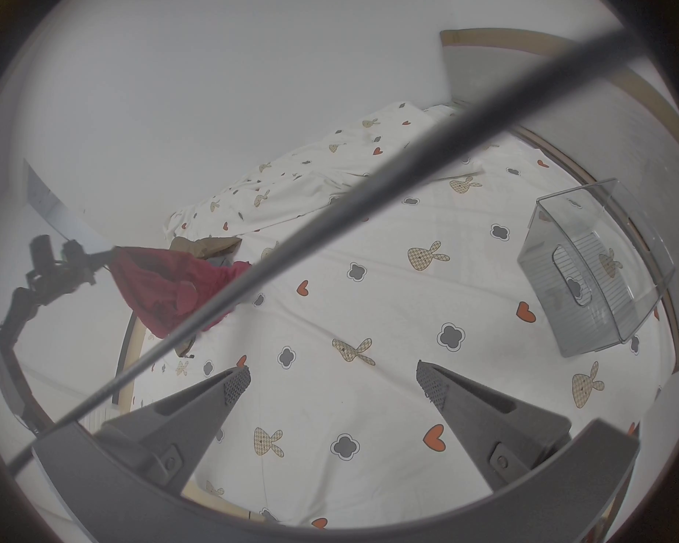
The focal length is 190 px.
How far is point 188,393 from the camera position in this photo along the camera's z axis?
5.1cm

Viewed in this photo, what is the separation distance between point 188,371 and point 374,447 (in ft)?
1.944

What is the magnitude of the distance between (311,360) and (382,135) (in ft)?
2.784

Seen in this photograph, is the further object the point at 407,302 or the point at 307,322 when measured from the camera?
the point at 307,322

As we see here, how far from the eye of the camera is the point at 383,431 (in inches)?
9.61

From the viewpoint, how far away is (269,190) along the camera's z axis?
690 mm

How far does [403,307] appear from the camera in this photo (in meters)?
0.347

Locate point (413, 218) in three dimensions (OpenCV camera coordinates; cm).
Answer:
(18.3, -13.0, 44.7)

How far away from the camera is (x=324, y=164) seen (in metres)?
0.696

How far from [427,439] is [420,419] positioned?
3.5cm

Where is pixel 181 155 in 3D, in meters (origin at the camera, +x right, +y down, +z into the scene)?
(-0.929, -0.697, 0.812)

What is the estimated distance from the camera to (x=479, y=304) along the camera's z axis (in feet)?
0.960

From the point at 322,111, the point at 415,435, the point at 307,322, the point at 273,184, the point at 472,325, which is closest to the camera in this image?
the point at 415,435

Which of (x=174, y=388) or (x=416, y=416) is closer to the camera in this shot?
(x=416, y=416)

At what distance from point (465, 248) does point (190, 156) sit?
1389mm

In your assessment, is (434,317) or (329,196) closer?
(434,317)

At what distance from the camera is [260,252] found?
2.040 feet

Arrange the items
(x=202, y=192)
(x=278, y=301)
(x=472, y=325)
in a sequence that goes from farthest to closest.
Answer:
(x=202, y=192) → (x=278, y=301) → (x=472, y=325)

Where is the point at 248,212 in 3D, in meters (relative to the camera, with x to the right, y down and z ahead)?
(-0.378, -0.250, 0.732)

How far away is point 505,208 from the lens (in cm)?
35.9

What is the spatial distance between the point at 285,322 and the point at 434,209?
18.02 inches

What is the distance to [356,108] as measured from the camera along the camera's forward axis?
802 mm
